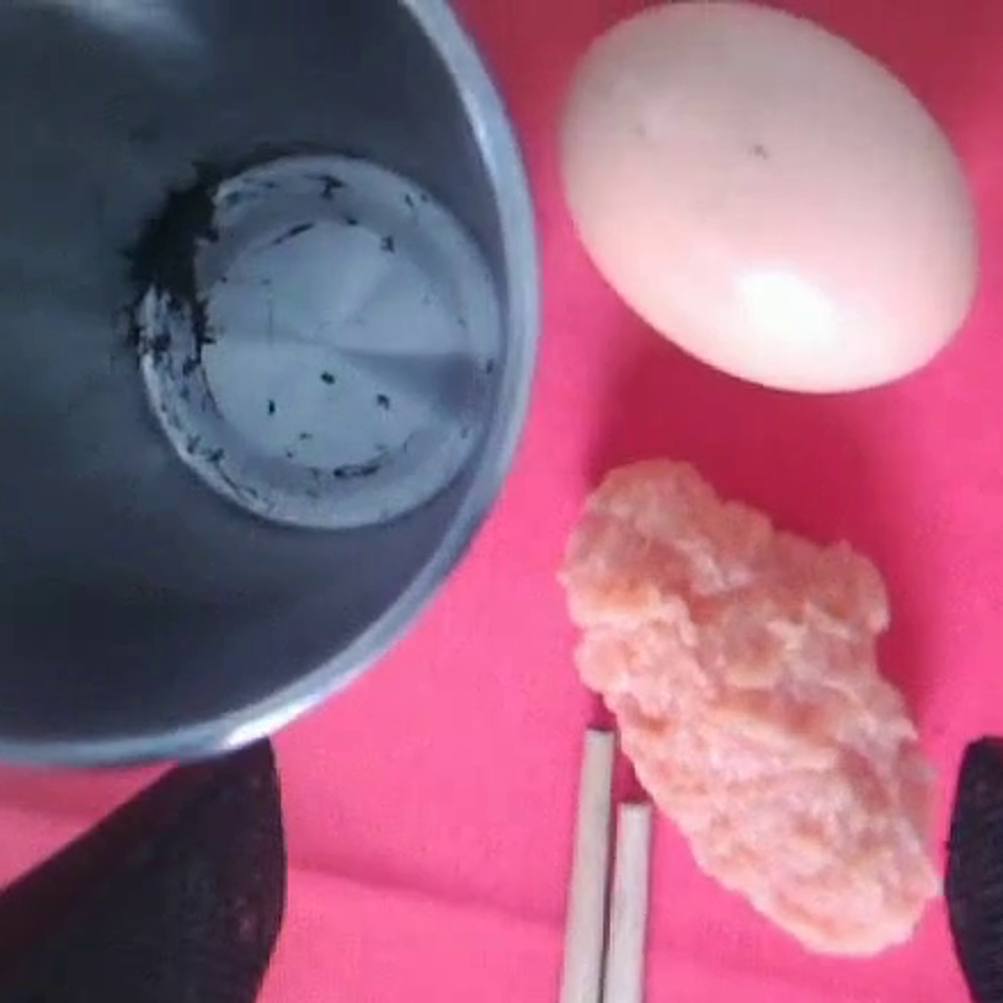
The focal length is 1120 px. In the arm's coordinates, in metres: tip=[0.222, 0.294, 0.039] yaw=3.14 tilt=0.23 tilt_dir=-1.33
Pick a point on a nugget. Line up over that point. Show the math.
Nugget: pixel (750, 697)
Spot straight below the gripper: (634, 720)
Gap right in the image ~ 0.015 m
Gap up in the image ~ 0.005 m
Image right, in the arm's axes = (cos(yaw), sin(yaw)) = (cos(3.14), sin(3.14)) = (-1.000, 0.002)
Image up, in the arm's axes = (-sin(yaw), cos(yaw)) = (-0.002, -1.000)
Move = gap right * image right + gap up * image up = 0.015 * (-1.000, 0.002) + 0.005 * (-0.002, -1.000) = (-0.015, -0.005) m
Goal = tip + move = (0.222, 0.294) + (-0.015, -0.005) = (0.207, 0.289) m
Length of the move = sqrt((-0.015)**2 + (-0.005)**2) = 0.016 m
Already lined up (within 0.02 m)? 0.016 < 0.02, so yes
